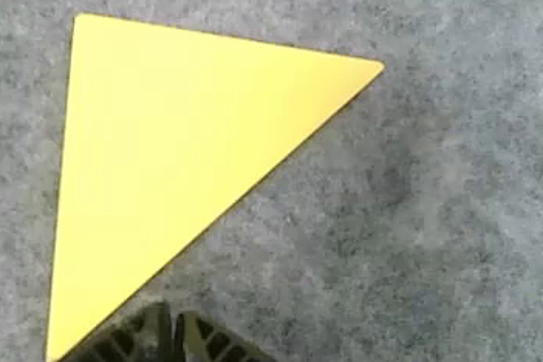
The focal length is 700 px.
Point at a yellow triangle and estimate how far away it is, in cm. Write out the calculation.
Position in the image: (180, 118)
Edge pixels: (71, 52), (218, 216)
Span in pixels = √((218 - 71)² + (216 - 52)²) = 220 px
Physical span ≈ 4.5 cm
Distance = focal length · physical span / span in pixels = 700 · 4.5 / 220 = 14.3 cm
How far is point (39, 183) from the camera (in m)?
0.14
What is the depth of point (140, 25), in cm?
14.6
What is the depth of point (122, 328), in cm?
12.1
